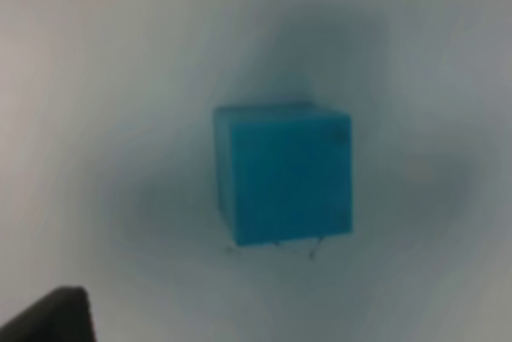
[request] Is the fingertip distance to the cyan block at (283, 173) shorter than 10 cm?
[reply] Yep.
